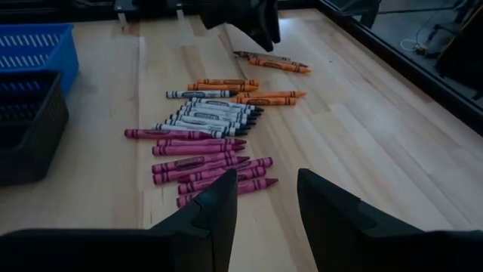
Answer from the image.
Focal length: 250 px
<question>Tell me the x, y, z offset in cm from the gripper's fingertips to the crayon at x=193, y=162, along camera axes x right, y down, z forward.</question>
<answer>[-5.8, 0.5, 12.2]</answer>
